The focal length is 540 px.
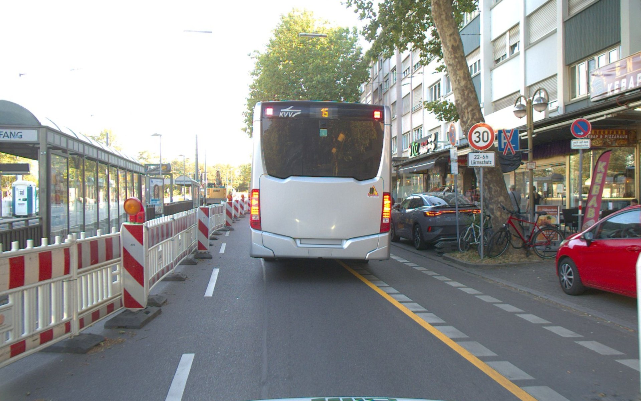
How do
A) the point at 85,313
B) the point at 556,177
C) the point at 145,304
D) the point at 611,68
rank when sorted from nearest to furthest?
the point at 85,313
the point at 145,304
the point at 611,68
the point at 556,177

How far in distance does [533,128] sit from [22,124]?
1264cm

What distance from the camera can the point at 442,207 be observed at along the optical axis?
592 inches

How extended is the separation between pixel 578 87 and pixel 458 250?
8480 millimetres

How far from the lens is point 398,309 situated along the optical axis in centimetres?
750

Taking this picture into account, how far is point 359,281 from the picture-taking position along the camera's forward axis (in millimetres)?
10010

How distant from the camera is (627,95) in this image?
14.2m

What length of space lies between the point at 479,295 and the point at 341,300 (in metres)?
2.31

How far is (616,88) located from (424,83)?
79.9 feet

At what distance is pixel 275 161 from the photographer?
9186 mm

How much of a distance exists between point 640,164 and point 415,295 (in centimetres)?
1068

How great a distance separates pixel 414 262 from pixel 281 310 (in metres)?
6.26

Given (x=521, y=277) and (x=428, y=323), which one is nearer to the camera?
(x=428, y=323)

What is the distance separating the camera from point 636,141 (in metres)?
15.6

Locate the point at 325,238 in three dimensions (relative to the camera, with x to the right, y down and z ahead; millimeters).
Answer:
(-9, 666, 9205)

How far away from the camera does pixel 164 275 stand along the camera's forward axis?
889 cm

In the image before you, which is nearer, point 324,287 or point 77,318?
point 77,318

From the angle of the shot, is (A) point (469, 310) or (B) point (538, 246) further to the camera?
(B) point (538, 246)

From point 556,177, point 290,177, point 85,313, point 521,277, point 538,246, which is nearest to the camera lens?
point 85,313

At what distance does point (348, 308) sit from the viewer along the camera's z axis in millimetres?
7575

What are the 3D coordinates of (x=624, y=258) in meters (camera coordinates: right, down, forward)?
(4.09, 0.80, 7.38)

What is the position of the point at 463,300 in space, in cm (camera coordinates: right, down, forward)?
(208, 149, 817)

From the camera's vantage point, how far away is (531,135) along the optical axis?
17.8m
